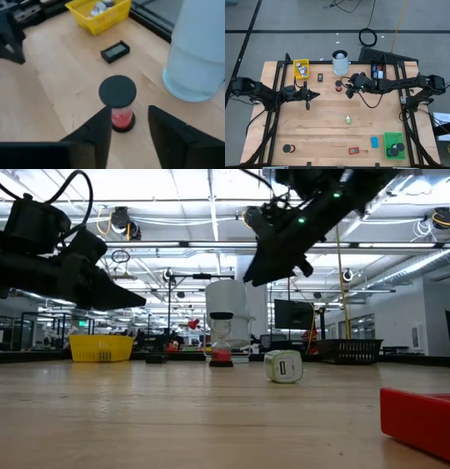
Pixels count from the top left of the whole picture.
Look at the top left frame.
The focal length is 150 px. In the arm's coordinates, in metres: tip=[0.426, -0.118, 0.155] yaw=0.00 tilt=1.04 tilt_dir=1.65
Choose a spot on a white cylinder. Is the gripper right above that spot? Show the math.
White cylinder: at (220, 44)
Going straight down, the gripper lands at: (134, 162)
Offset right in the image: about 0.109 m
Offset up in the image: about 0.094 m
Image right, in the arm's axes = (cos(yaw), sin(yaw)) = (cos(0.00), sin(0.00)) = (1.000, 0.000)
Image up, in the arm's axes = (-sin(yaw), cos(yaw)) = (0.000, 1.000)
Move = offset right * image right + offset up * image up = 0.109 * (1.000, 0.000) + 0.094 * (0.000, 1.000) = (0.109, 0.094) m
New position = tip + move = (0.426, -0.118) + (0.109, 0.094) = (0.535, -0.024) m
Length of the move = sqrt(0.109^2 + 0.094^2) = 0.144 m
Lined up (within 0.02 m)? 0.144 >= 0.02, so no
